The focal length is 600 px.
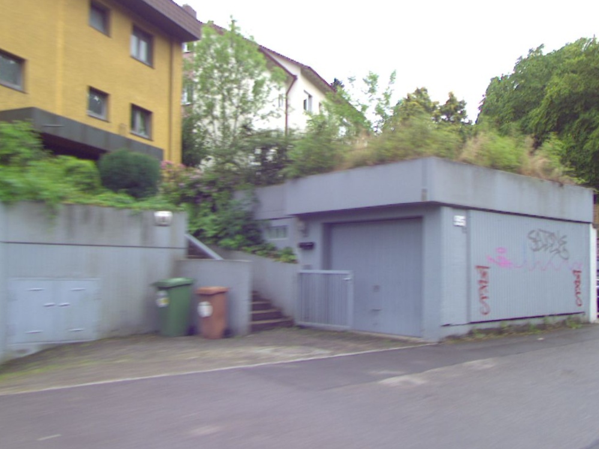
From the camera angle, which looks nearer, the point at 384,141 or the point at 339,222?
the point at 384,141

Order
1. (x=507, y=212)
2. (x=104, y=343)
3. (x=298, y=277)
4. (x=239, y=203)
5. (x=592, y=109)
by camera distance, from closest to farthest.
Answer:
(x=104, y=343) → (x=507, y=212) → (x=298, y=277) → (x=239, y=203) → (x=592, y=109)

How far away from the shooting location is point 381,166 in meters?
11.0

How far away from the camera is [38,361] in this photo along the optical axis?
929cm

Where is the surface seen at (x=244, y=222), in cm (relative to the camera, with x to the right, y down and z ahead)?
(-128, -5, 1385)

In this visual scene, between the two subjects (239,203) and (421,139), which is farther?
(239,203)

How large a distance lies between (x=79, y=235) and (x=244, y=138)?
5.05 m

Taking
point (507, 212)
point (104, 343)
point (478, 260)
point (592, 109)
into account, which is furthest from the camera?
point (592, 109)

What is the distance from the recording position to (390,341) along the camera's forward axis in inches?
391

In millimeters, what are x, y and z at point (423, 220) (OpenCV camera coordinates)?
(2248, -58, 11071)

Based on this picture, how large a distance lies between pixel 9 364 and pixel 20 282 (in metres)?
1.37

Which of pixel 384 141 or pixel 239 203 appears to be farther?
pixel 239 203

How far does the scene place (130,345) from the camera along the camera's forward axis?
9895mm

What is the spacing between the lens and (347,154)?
11.8 m

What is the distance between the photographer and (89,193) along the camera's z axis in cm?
1102

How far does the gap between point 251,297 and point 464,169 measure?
505cm

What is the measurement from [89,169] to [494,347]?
8288 millimetres

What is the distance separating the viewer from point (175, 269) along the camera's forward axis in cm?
1200

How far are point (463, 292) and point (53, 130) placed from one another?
10.1 meters

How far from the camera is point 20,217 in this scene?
10.1 m

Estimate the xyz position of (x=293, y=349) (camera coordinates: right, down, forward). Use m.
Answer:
(-0.09, 1.82, 8.95)

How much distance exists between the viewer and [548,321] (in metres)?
12.4

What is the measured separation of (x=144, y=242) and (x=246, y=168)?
409cm
